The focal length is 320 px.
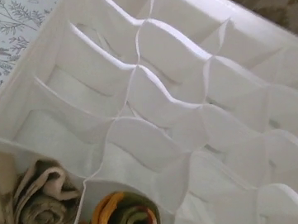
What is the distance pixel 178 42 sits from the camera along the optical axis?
1.119 ft

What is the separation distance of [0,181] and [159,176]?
0.141m

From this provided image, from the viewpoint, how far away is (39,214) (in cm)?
23.8

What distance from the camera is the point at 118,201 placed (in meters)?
0.249

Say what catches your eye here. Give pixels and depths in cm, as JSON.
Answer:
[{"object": "tan argyle sock", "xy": [35, 208], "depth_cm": 23.4}, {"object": "white gridded tray", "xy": [250, 108], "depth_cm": 35.5}]

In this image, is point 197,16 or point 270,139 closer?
point 270,139

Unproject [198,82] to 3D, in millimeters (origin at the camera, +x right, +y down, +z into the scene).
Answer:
(52, -30, 341)

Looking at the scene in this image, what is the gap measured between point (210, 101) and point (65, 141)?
16.2 centimetres

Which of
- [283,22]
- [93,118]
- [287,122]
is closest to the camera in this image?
[93,118]

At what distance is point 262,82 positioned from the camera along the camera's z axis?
1.183 feet

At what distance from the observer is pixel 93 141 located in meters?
0.333

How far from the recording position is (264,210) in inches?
12.57

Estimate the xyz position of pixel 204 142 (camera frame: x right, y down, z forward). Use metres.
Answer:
(0.057, 0.031, 0.325)

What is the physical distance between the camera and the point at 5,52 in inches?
14.30

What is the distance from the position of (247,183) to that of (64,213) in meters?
0.177

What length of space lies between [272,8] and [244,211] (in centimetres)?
32.3

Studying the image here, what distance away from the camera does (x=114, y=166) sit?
317 mm

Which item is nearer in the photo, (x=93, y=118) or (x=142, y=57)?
(x=93, y=118)
